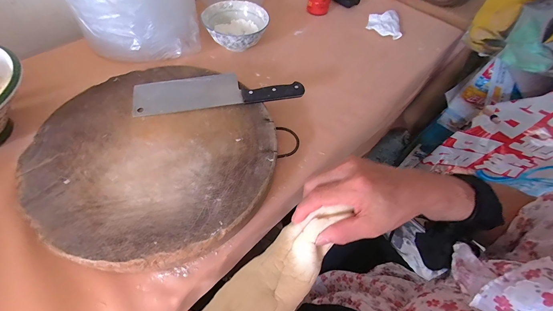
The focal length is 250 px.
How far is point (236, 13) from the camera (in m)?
0.559
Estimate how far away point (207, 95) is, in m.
0.435
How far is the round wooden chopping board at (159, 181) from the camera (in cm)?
39.4
